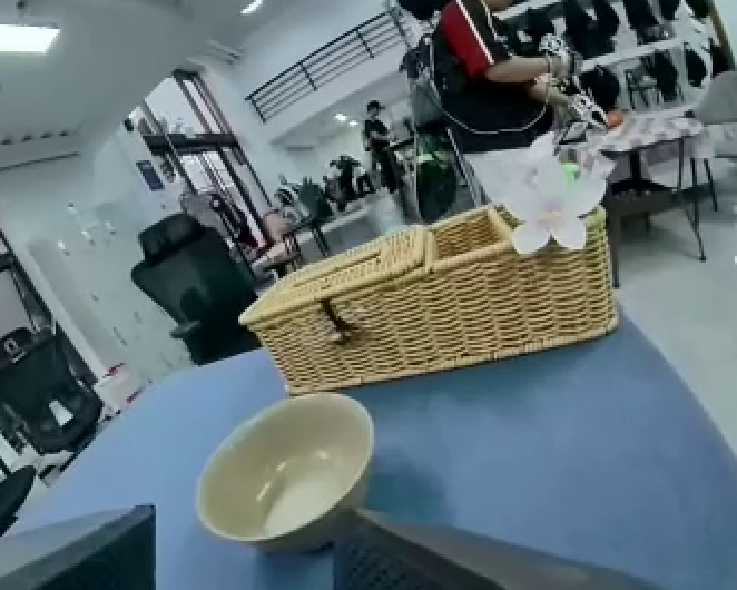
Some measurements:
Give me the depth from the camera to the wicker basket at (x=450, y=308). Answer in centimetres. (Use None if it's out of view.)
26.8

